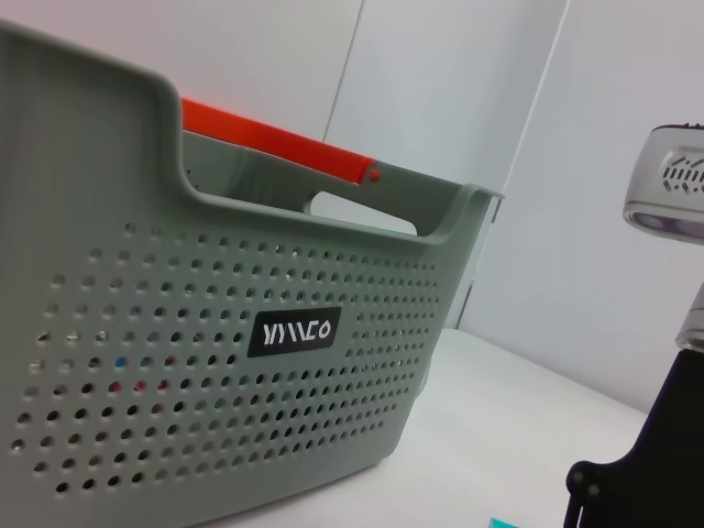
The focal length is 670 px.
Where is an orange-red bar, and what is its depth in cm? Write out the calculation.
Pixel: (209, 121)
Edge pixels: (270, 153), (278, 128)
Size in pixels = √((278 − 270)² + (153 − 128)²) = 26 px
Real size ≈ 2.2 cm
Distance from the camera = focal length × real size / size in pixels = 670 × 2.2 / 26 = 56.7 cm
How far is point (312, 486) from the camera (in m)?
0.38
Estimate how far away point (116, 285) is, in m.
0.24
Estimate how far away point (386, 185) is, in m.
0.51
